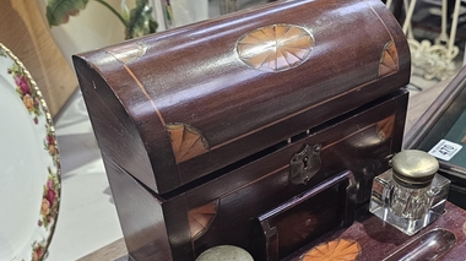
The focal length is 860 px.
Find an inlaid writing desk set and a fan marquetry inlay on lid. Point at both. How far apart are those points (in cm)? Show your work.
Inlaid writing desk set: at (281, 235), depth ≈ 66.1 cm
Fan marquetry inlay on lid: at (275, 47), depth ≈ 60.3 cm
Difference in the image plane ≈ 13.3 cm
Depth difference = 66.1 - 60.3 = 5.8 cm
Straight-line distance = √(difference in the image plane² + depth difference²) = √(13.3² + 5.8²) = 14.5 cm
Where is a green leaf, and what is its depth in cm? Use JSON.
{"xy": [65, 3], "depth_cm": 89.2}
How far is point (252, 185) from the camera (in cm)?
61.1
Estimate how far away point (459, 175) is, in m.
0.777
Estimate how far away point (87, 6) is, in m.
0.904
